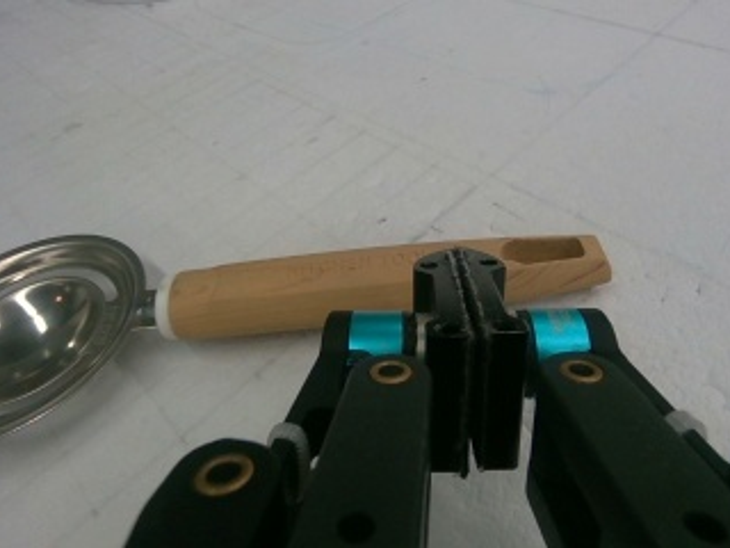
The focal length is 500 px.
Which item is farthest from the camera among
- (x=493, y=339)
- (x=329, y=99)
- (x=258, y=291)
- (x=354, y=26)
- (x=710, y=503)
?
(x=354, y=26)

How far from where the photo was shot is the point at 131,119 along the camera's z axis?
0.24 m

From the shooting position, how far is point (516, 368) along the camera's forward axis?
0.07 meters

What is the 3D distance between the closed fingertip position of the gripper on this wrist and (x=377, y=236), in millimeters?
57

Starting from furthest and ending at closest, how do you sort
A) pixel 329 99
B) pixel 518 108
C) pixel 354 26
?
pixel 354 26, pixel 329 99, pixel 518 108

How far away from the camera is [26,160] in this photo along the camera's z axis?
0.23 metres

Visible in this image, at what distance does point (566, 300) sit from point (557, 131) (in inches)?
3.10

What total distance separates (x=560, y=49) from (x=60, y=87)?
0.26 meters

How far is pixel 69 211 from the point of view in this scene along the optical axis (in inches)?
7.94

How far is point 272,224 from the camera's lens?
0.575ft

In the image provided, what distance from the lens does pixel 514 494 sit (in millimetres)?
105

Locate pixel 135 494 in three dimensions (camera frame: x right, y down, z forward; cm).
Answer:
(-5.4, 5.2, 12.2)

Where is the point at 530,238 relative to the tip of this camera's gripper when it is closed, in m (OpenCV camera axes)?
(0.028, -0.016, 0.023)

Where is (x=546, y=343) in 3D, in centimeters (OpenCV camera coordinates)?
(2.8, 1.1, 7.4)

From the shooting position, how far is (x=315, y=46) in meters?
0.26

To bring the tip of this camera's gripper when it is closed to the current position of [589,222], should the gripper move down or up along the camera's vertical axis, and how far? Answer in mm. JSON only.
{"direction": "up", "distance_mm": 22}

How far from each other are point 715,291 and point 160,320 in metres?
0.15

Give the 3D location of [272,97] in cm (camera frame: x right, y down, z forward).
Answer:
(-4.2, -8.2, 23.3)

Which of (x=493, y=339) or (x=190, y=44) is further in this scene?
(x=190, y=44)

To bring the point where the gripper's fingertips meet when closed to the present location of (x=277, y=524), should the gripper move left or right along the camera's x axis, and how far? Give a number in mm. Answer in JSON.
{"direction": "left", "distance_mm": 27}

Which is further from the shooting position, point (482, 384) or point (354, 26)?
point (354, 26)

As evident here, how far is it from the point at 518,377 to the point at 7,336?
0.503 ft

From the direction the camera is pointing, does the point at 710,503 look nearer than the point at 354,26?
Yes

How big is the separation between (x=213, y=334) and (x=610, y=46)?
0.677 feet

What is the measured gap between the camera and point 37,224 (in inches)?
7.87

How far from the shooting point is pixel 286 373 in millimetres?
135

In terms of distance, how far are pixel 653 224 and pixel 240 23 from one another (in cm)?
25.7
